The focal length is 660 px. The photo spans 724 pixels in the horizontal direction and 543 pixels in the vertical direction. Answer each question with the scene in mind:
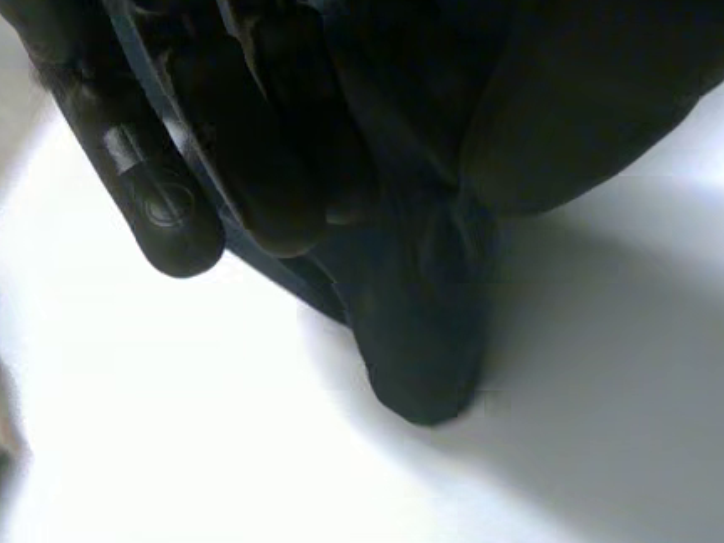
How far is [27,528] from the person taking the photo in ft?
0.96

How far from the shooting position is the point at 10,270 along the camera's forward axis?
0.51m

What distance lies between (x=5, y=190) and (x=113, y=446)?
19.74 inches

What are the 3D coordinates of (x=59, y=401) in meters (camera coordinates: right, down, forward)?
(-0.156, 0.067, 0.335)

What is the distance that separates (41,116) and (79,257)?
0.34m

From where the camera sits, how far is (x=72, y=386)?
1.093 feet

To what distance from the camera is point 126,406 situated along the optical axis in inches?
11.52

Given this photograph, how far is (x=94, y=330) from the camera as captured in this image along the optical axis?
1.139 ft

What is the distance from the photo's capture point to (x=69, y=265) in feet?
1.40

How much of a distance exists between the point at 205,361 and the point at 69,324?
14.6 centimetres

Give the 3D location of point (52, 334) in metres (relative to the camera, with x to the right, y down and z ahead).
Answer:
(-0.182, 0.037, 0.383)

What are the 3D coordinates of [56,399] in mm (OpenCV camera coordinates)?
(-159, 67, 339)

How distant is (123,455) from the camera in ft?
0.91

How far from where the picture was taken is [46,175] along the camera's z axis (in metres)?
0.59

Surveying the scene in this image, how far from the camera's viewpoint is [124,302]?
0.34m
